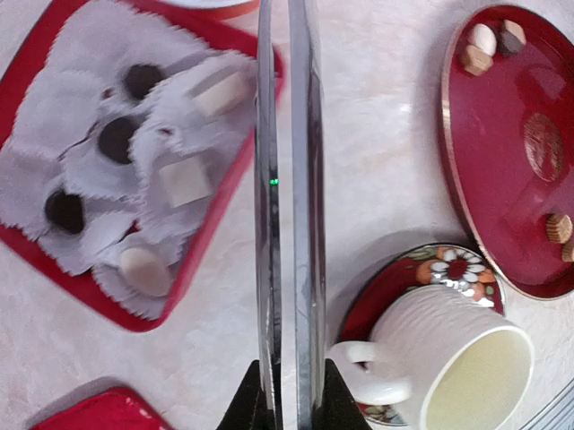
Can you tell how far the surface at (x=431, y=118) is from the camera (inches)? 9.1in.
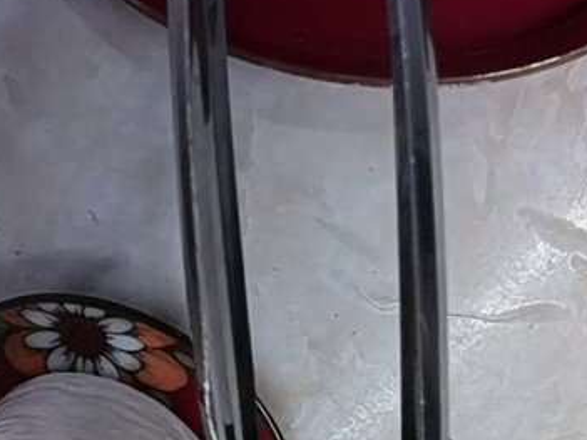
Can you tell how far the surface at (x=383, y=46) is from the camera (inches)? 7.6in.
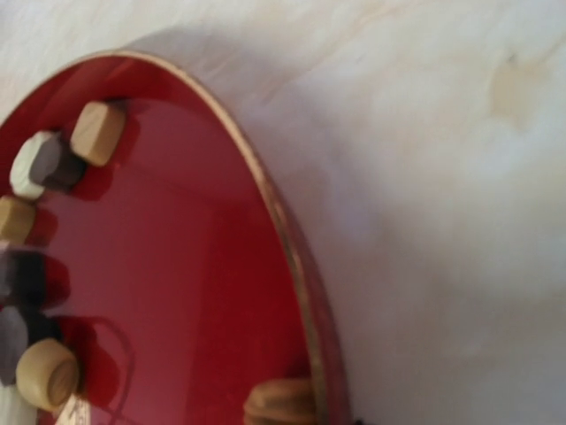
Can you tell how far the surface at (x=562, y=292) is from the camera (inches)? 3.3in.
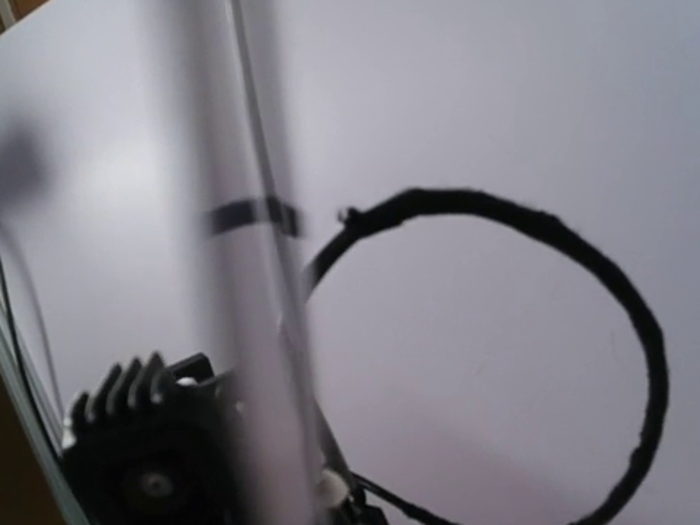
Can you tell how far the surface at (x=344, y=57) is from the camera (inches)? 30.1in.
